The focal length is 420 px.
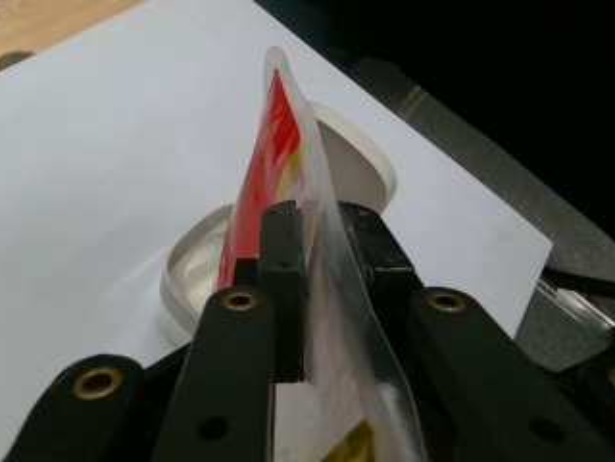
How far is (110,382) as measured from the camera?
0.193 feet

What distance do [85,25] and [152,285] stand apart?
298mm

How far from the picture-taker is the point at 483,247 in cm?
43.9

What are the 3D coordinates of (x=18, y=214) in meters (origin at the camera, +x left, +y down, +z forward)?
(0.218, -0.012, 0.295)

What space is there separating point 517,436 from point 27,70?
0.439m

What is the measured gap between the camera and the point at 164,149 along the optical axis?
1.191 ft

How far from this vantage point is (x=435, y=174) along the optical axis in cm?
45.8

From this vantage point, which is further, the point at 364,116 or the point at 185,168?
the point at 364,116

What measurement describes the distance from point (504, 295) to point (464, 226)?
0.254 feet

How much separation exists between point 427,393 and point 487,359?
1.4 cm

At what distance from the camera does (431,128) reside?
4.732ft

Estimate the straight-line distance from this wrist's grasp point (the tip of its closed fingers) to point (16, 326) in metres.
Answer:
0.257

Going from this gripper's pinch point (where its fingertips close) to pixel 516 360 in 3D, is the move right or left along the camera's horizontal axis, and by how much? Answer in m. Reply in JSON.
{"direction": "right", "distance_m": 0.029}

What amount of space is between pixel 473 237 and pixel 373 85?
1038 millimetres

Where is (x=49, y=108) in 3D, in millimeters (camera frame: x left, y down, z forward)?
(224, -106, 341)

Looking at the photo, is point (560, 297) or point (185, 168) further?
point (560, 297)

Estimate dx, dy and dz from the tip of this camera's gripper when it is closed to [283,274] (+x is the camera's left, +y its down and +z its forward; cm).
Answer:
(0.6, 0.2, -3.2)

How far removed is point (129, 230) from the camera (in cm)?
32.1

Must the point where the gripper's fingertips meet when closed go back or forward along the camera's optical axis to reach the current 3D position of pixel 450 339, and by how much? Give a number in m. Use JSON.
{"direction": "back", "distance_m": 0.046}

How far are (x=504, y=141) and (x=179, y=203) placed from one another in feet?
3.333

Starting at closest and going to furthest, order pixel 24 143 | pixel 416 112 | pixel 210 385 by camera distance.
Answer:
pixel 210 385 → pixel 24 143 → pixel 416 112

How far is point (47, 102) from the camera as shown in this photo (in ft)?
1.125

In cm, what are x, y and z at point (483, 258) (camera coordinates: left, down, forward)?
(-17.5, 2.8, 43.3)

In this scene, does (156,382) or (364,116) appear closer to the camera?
(156,382)

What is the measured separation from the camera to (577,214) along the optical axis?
1492 millimetres

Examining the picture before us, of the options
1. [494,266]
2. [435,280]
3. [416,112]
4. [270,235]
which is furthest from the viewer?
[416,112]

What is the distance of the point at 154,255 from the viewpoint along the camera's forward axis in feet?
1.048
